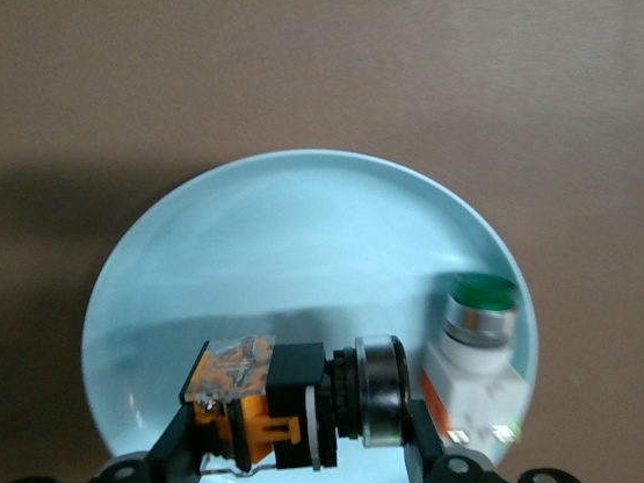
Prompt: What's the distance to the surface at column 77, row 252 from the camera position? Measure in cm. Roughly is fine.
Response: 18 centimetres.

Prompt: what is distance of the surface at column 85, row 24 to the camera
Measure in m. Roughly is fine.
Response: Roughly 0.16 metres.

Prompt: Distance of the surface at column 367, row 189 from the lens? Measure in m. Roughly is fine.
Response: Estimated at 0.17 metres.

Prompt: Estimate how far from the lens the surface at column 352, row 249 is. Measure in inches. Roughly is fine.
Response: Looks like 7 inches.

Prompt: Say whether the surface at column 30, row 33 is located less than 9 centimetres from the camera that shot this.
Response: No.

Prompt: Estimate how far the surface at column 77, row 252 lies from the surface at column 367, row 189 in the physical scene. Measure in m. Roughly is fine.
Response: Around 0.12 metres, point to point.

